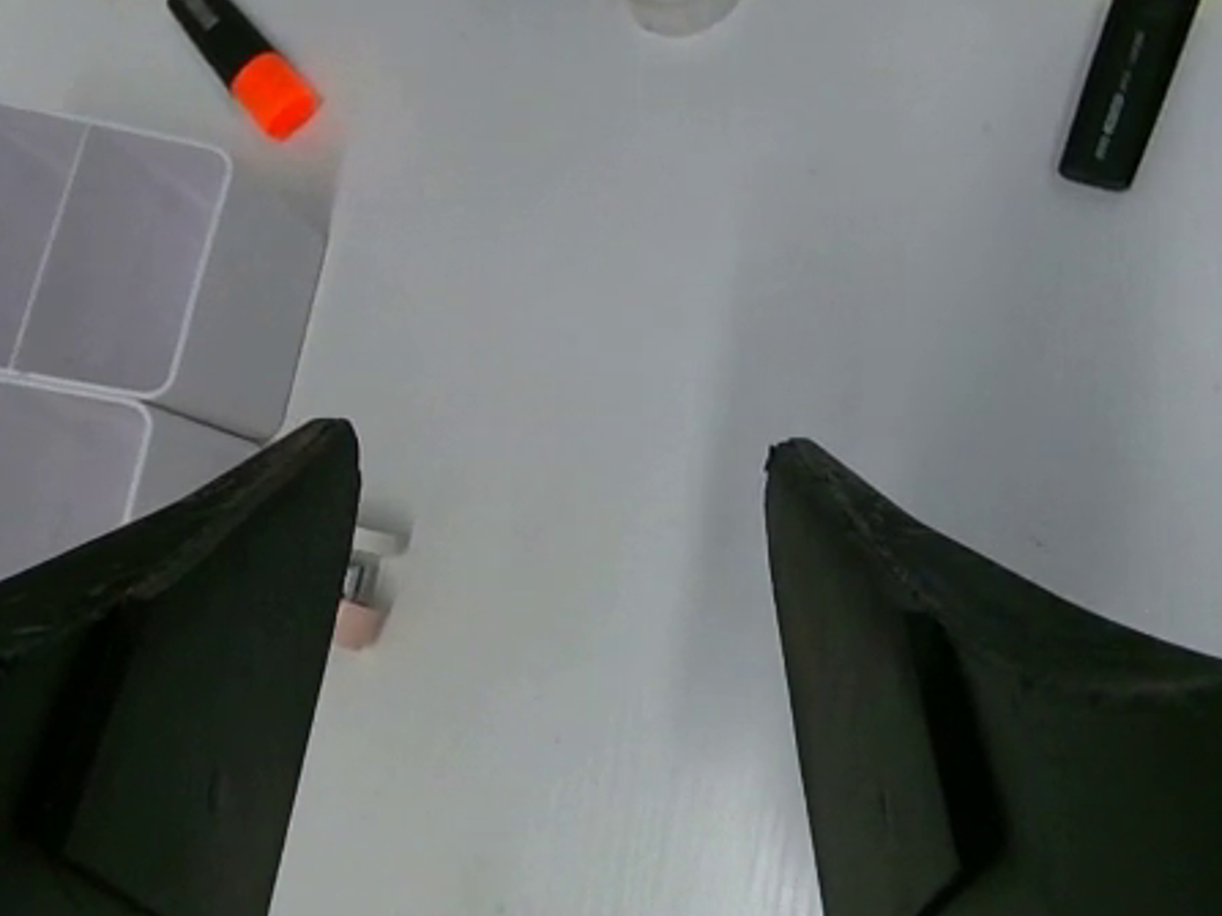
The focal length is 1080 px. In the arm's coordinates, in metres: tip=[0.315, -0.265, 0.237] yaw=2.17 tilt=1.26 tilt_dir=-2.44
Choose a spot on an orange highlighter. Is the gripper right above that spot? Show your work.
Orange highlighter: at (261, 80)
Going straight down, the gripper lands at: (795, 620)
Offset right in the image ≈ -0.212 m
Offset up in the image ≈ 0.229 m
Image right, in the arm's axes = (cos(yaw), sin(yaw)) = (cos(2.17), sin(2.17)) = (-0.564, 0.826)
Image up, in the arm's axes = (-sin(yaw), cos(yaw)) = (-0.826, -0.564)
Move = offset right × image right + offset up × image up = -0.212 × (-0.564, 0.826) + 0.229 × (-0.826, -0.564) = (-0.070, -0.304) m
Goal = tip + move = (0.315, -0.265) + (-0.070, -0.304) = (0.245, -0.569) m
Distance to move = √((-0.070)² + (-0.304)²) = 0.312 m
Lined up (within 0.02 m)? 0.312 ≥ 0.02, so no
